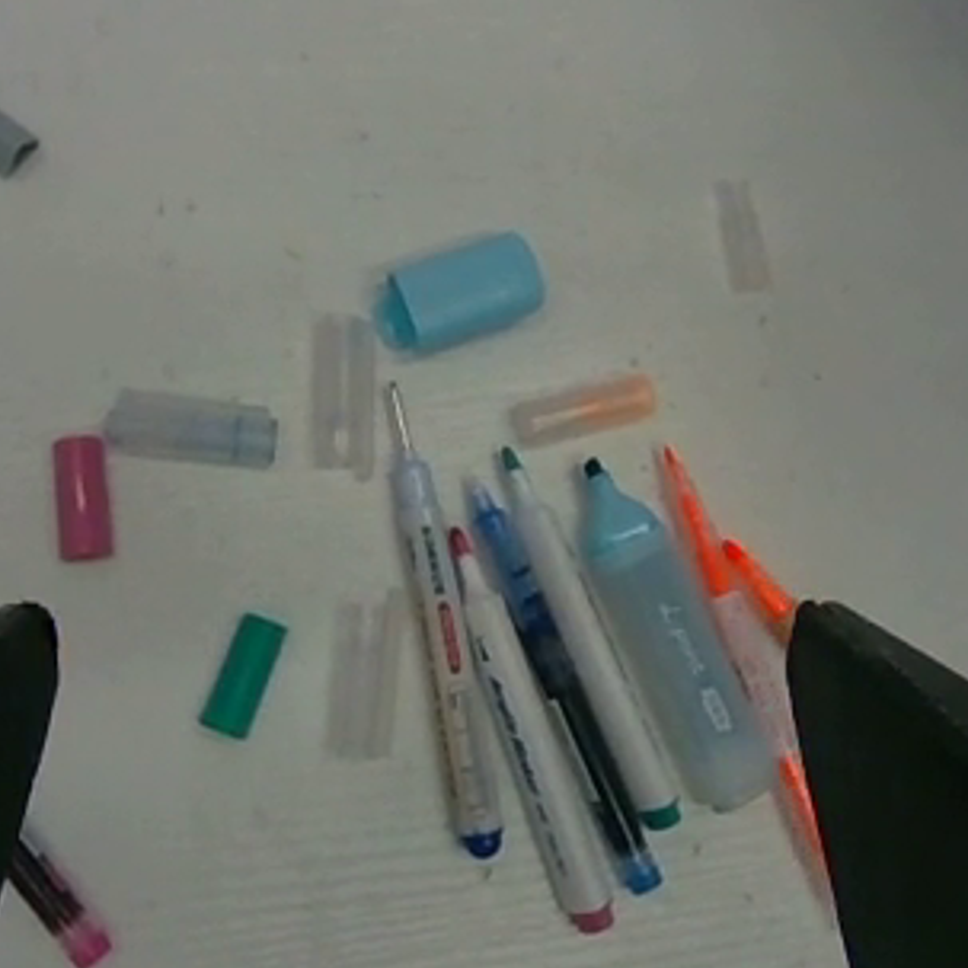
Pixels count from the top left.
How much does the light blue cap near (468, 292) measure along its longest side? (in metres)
0.047 m
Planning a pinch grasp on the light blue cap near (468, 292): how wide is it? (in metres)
0.024 m
